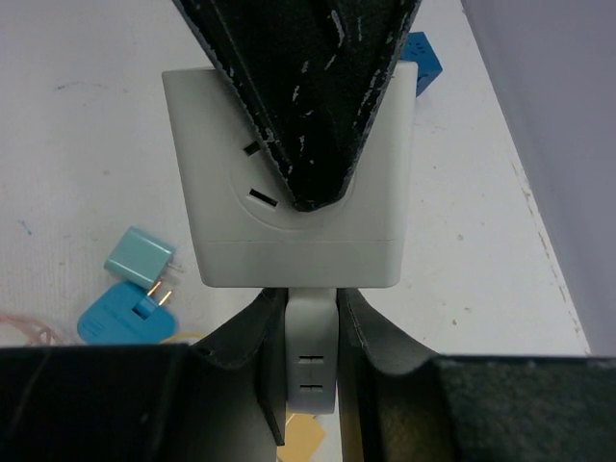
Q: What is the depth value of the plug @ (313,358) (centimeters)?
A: 11.2 centimeters
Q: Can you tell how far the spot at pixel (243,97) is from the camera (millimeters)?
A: 77 millimeters
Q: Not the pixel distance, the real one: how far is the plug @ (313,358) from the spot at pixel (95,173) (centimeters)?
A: 32.6 centimeters
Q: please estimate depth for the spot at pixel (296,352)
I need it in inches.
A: 4.3 inches
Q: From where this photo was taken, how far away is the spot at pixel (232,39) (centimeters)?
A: 7.1 centimeters
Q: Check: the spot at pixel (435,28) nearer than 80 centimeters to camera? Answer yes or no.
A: yes
